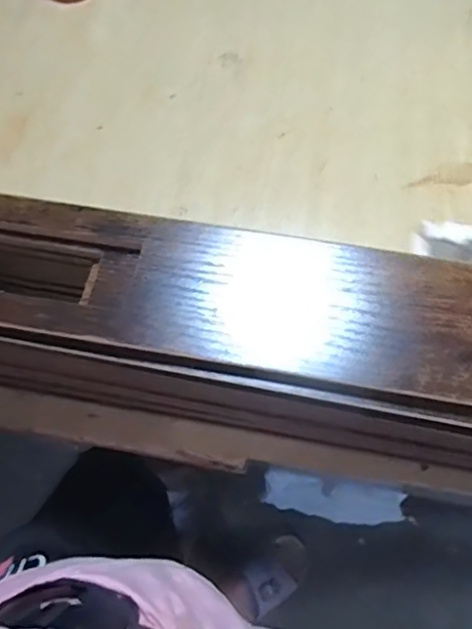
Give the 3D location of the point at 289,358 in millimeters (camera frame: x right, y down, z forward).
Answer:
(32, 25, 341)

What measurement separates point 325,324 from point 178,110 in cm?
35.1

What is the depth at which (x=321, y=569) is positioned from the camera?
123.0 centimetres

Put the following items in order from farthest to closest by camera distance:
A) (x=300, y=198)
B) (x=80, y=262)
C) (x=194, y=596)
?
(x=300, y=198), (x=194, y=596), (x=80, y=262)

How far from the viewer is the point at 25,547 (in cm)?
63.8

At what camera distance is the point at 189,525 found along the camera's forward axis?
1.23 metres

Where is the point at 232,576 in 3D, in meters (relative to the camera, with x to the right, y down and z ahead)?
(-0.004, 0.504, 1.202)

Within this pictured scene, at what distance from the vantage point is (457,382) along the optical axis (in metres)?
0.33

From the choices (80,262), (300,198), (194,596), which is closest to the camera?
(80,262)

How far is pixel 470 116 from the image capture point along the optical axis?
0.57m

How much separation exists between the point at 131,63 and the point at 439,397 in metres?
0.48

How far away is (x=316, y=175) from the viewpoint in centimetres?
56.1

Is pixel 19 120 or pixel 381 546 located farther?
pixel 381 546

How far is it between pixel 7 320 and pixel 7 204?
0.254 feet

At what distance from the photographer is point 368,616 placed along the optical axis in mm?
1228

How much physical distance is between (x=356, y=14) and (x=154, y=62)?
0.769ft

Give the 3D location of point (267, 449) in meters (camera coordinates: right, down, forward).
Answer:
(0.026, 0.108, 0.489)

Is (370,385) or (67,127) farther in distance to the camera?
(67,127)

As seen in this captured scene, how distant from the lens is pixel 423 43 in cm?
60.1

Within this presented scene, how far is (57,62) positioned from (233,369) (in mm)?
445

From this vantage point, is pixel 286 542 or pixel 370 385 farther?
pixel 286 542

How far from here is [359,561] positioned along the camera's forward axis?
48.14 inches

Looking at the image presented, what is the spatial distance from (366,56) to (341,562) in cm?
99.9
